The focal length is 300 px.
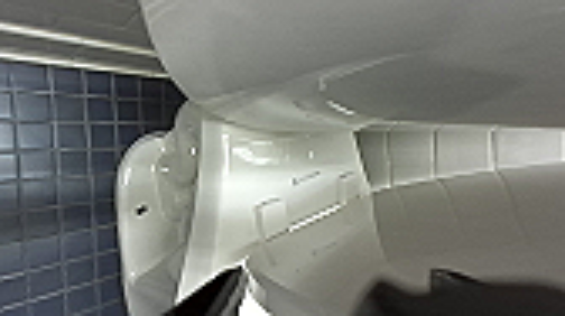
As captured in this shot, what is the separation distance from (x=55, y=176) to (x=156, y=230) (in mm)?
210

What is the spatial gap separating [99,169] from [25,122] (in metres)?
0.14

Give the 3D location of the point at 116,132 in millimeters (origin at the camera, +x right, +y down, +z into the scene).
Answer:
(-336, -70, 622)

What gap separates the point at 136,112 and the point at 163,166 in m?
0.13

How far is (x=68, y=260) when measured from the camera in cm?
56.5

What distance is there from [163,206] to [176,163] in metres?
0.11

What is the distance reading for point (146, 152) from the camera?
2.040 feet

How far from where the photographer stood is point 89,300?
587 mm

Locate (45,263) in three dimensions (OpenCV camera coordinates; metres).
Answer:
(-0.422, 0.177, 0.542)

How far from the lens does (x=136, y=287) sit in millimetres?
603

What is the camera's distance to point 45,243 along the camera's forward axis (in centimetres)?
54.2

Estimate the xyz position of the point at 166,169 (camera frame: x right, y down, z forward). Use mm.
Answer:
(-235, 7, 631)

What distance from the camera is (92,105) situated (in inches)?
23.28

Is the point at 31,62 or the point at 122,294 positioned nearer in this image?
the point at 31,62

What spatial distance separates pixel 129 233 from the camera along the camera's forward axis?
604 millimetres

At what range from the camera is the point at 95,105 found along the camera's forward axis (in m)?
0.60

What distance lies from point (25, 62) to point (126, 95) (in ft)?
0.55

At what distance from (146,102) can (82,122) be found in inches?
5.22

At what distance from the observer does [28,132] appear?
1.728 feet
